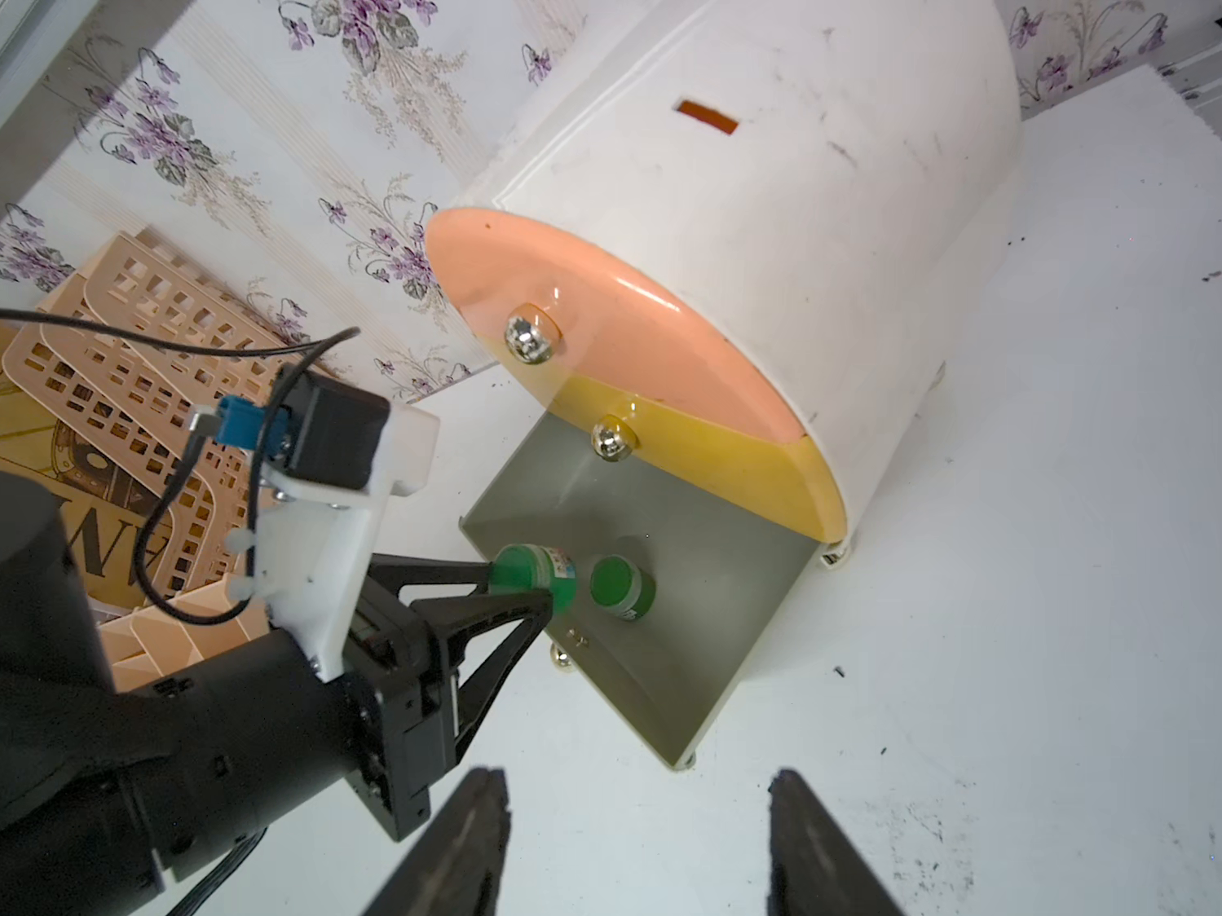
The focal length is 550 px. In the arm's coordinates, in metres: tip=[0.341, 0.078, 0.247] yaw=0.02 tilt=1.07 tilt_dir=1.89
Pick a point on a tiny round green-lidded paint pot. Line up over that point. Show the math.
Tiny round green-lidded paint pot: at (624, 588)
Spot straight below the gripper: (851, 823)
Error right in the image ~ -0.104 m
Error up in the image ~ 0.118 m
Image right, in the arm's axes = (cos(yaw), sin(yaw)) = (cos(0.02), sin(0.02)) = (1.000, 0.020)
Image up, in the arm's axes = (-sin(yaw), cos(yaw)) = (-0.020, 1.000)
Move = error right * image right + error up * image up = -0.104 * (1.000, 0.020) + 0.118 * (-0.020, 1.000) = (-0.106, 0.116) m
New position = tip + move = (0.341, 0.078) + (-0.106, 0.116) = (0.235, 0.194) m
Distance to move = sqrt((-0.106)**2 + 0.116**2) = 0.157 m
Lined up already (within 0.02 m)? 0.157 >= 0.02, so no
